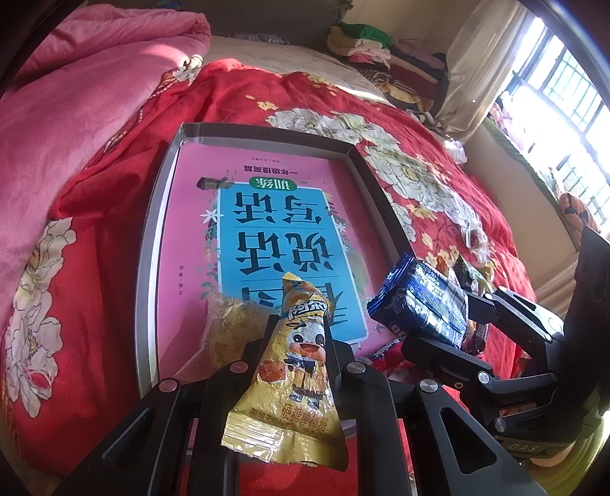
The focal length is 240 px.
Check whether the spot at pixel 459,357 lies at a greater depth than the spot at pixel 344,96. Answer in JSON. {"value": false}
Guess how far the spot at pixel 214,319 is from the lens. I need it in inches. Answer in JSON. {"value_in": 5.0}
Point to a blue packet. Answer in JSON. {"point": [423, 301]}
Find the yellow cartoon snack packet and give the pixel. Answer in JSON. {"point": [296, 378]}
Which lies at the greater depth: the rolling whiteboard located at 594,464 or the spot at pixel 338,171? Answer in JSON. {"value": null}
